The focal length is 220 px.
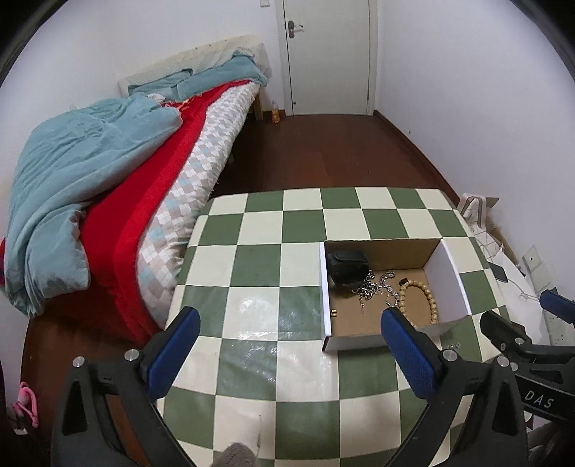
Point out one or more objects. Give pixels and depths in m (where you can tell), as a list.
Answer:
- teal duvet (72,172)
- closed white door (327,54)
- dark wood floor (323,151): 1.412 m
- bed (201,158): 0.566 m

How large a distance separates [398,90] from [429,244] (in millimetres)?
1771

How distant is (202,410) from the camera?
0.20 m

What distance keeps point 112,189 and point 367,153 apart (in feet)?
4.83

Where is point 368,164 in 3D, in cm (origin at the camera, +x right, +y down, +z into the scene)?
(51.0, -51.2, 129.2)

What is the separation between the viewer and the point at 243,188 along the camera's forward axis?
46.74 inches

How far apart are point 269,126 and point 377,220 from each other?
69.51 inches

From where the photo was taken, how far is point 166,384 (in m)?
0.07

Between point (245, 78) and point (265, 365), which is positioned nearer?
point (265, 365)

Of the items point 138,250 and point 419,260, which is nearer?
point 419,260

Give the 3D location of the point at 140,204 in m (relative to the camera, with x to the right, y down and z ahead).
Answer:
(-0.316, -0.085, 0.388)

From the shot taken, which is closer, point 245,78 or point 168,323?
point 168,323

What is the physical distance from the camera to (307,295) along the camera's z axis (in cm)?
29.5

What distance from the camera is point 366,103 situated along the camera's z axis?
1.82 meters

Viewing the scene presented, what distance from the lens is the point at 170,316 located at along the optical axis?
283 millimetres

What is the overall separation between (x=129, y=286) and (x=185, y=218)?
0.19 meters

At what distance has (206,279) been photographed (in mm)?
320

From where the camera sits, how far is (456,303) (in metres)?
0.21
